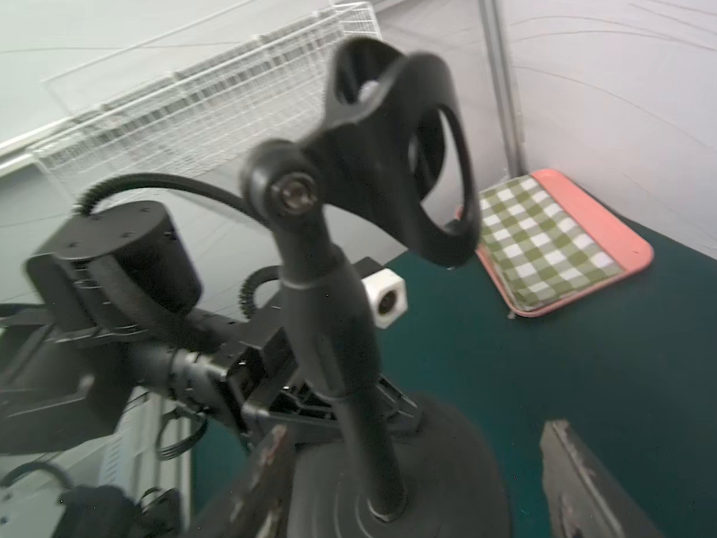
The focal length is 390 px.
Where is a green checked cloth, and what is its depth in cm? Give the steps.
Location: (547, 259)
Endpoints: (493, 263), (573, 220)
Apparent size = sqrt((573 - 493)**2 + (263 - 220)**2) = 91 px
Physical size ~ 15.3 cm
Distance = focal length * physical size / apparent size = 390 * 15.3 / 91 = 65.6 cm
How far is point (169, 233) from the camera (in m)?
0.235
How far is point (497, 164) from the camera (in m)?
0.831
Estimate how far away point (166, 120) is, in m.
0.533
